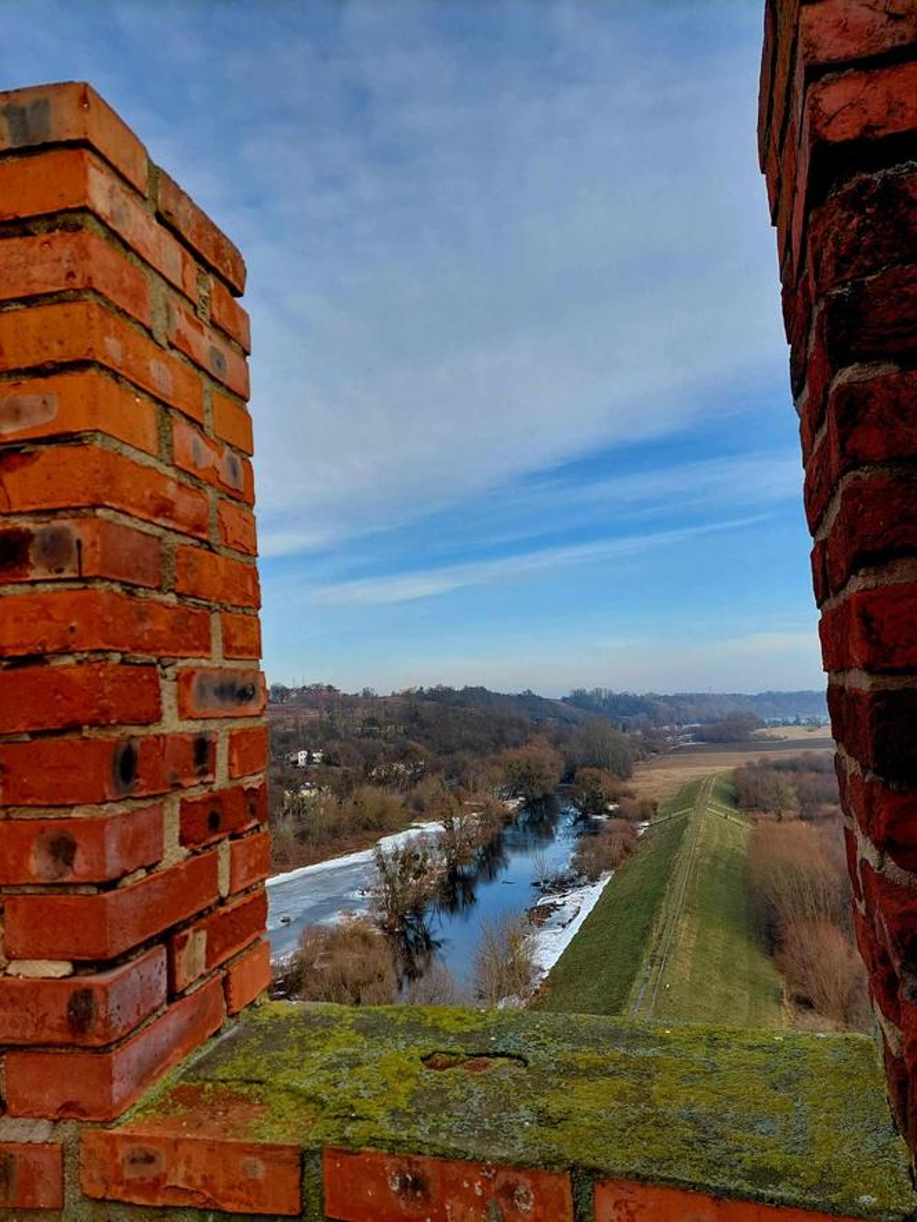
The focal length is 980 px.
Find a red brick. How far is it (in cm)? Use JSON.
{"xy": [689, 1207], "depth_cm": 92.6}
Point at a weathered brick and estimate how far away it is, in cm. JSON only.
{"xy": [441, 1190], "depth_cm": 93.8}
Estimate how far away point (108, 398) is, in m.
0.959
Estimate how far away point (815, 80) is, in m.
0.921
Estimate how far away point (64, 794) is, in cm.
94.8
